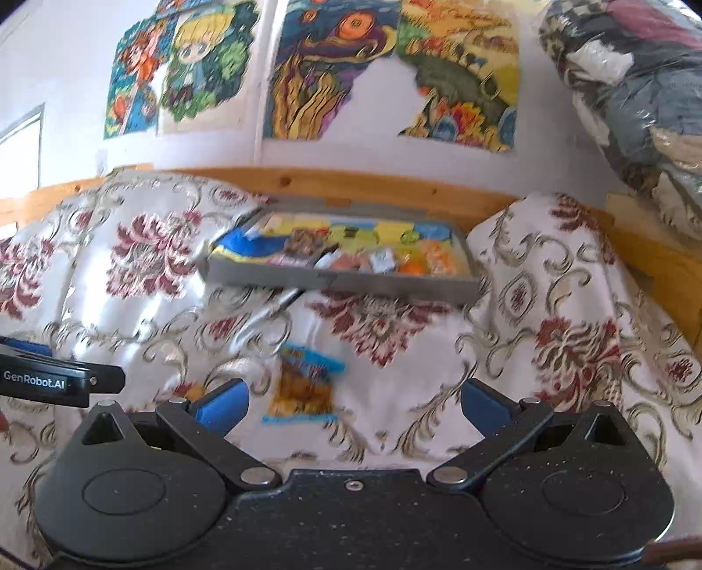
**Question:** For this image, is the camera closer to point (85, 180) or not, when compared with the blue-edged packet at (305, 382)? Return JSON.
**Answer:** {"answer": false}

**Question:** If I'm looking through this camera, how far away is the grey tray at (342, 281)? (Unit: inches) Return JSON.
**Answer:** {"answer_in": 15.2}

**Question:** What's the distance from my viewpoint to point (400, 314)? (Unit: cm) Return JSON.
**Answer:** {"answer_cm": 35.6}

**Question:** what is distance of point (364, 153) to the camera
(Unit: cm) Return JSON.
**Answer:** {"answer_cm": 61.6}

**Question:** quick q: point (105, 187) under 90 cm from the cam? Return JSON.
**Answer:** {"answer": true}

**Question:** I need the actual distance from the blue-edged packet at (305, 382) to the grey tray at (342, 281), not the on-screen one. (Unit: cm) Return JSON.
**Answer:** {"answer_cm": 13.2}

